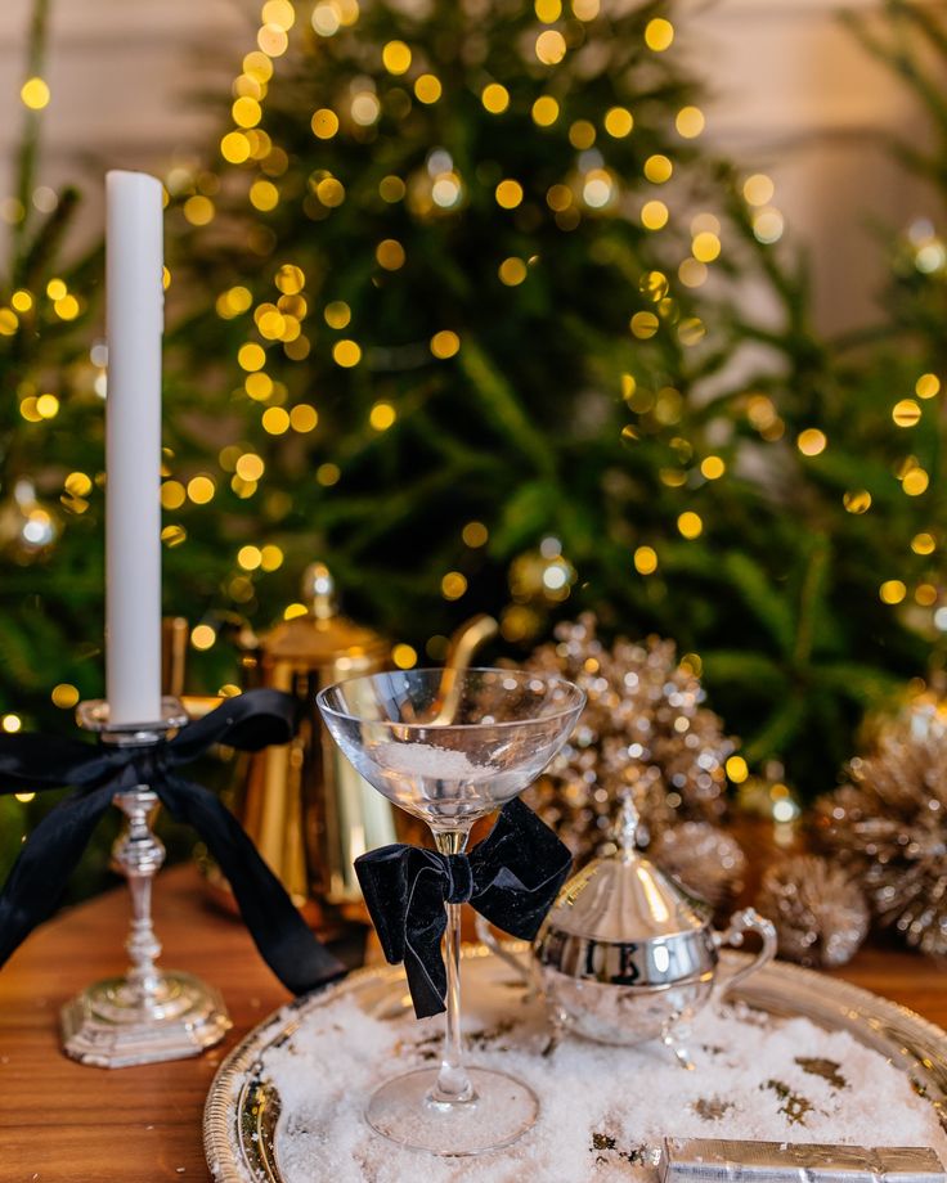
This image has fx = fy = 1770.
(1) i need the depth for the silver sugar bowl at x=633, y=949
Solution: Roughly 70.0 cm.
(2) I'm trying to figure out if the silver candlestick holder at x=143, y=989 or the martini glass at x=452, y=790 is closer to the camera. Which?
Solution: The martini glass.
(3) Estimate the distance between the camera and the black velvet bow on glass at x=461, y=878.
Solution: Roughly 66.7 cm.
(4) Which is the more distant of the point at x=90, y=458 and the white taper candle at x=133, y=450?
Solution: The point at x=90, y=458.
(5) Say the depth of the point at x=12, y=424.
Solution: Roughly 103.0 cm.
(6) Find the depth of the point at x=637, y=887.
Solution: Roughly 71.5 cm.
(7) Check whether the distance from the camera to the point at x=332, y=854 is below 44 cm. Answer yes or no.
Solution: No.
